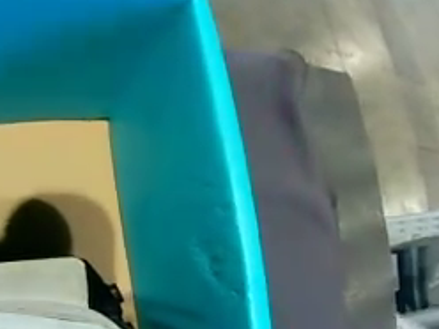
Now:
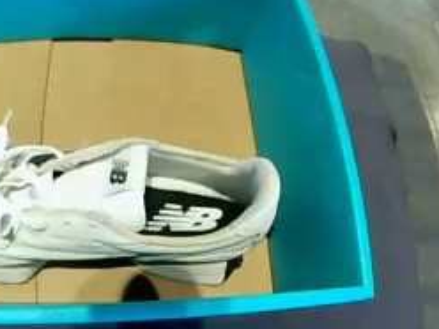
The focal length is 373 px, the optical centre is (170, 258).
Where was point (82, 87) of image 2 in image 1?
out of view
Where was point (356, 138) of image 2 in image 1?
[282, 220]
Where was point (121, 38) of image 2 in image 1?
out of view
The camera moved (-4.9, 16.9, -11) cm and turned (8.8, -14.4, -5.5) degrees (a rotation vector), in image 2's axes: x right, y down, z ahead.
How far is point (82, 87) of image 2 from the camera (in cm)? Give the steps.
In image 1: out of view, so can't triangulate
Depth by eye ≈ 33.0 cm
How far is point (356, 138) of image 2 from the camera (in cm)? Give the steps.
In image 1: (282, 220)
Lens distortion: too large to triangulate
Depth by eye ≈ 38.9 cm
